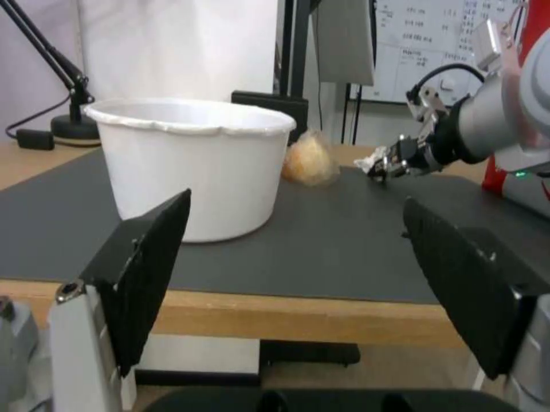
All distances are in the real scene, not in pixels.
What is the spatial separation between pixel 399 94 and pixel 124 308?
348.0 centimetres

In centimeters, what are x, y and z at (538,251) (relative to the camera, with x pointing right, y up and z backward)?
(32.1, -4.0, -33.5)

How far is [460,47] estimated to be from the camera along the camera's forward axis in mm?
2917

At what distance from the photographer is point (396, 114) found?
10.855ft

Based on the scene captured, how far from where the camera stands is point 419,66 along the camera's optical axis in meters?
3.05

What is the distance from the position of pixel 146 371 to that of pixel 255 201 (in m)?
1.13

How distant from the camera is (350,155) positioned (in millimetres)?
738

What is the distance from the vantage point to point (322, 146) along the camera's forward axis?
477 millimetres

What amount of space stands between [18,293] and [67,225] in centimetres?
8.8

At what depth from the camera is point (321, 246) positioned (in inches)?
12.01

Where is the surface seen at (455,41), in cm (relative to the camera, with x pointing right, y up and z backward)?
(190.2, 131.4, -289.6)

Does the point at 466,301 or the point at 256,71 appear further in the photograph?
the point at 256,71

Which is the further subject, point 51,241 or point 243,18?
point 243,18

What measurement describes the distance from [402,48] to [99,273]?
11.337 feet

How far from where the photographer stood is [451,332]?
9.17 inches

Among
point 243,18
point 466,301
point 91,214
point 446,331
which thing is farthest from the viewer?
point 243,18

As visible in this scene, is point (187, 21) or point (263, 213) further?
point (187, 21)

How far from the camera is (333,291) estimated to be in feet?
0.80

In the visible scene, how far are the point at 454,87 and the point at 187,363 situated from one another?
3.48 meters

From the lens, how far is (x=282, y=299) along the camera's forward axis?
233 millimetres

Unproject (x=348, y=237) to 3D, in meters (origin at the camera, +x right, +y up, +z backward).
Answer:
(0.086, -0.026, -0.328)

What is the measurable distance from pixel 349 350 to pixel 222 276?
126.2 centimetres

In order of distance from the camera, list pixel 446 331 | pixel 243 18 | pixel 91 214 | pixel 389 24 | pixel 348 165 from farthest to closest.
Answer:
pixel 389 24 > pixel 243 18 > pixel 348 165 > pixel 91 214 > pixel 446 331
